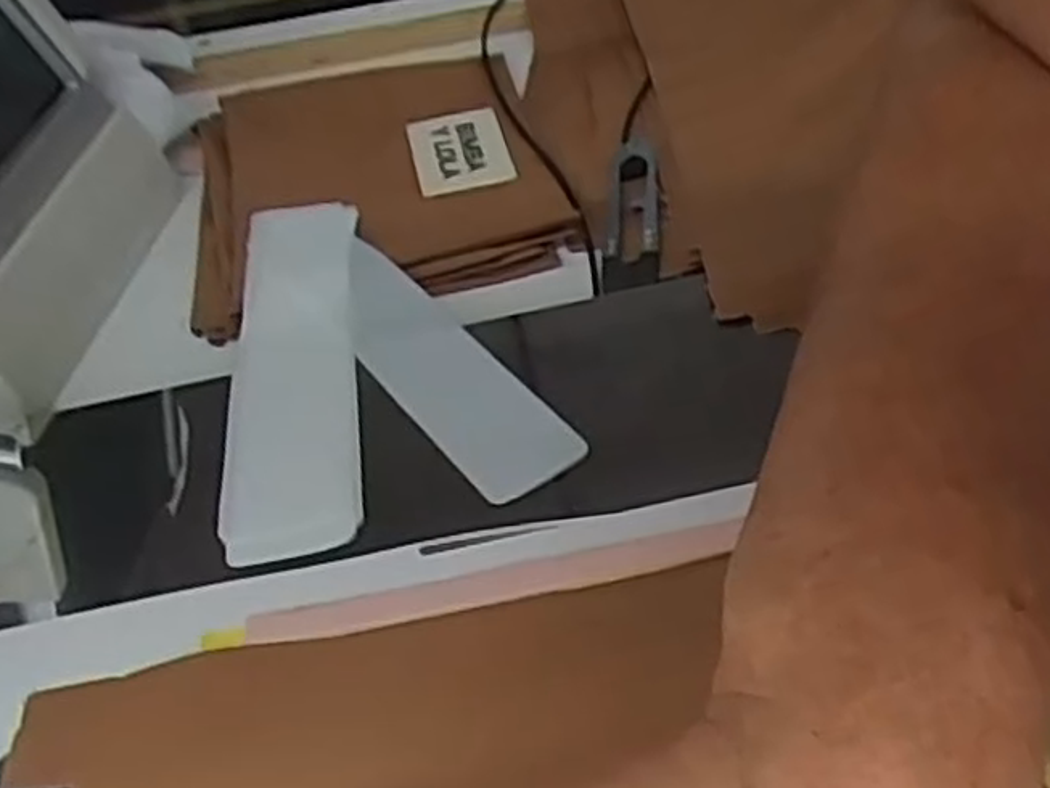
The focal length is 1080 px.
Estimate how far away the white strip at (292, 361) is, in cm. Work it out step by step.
Endpoints: (281, 208), (290, 560)
Physical span ≈ 12.4 cm
Span in the image = √((290 − 281)² + (560 − 208)²) = 352 px
Distance from the camera = focal length × physical span / span in the image = 1080 × 12.4 / 352 = 38.0 cm
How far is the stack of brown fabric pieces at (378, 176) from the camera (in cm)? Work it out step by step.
Endpoints: (190, 316), (579, 227)
Physical span ≈ 17.5 cm
Span in the image = √((579 − 190)² + (316 − 227)²) = 399 px
Distance from the camera = focal length × physical span / span in the image = 1080 × 17.5 / 399 = 47.4 cm
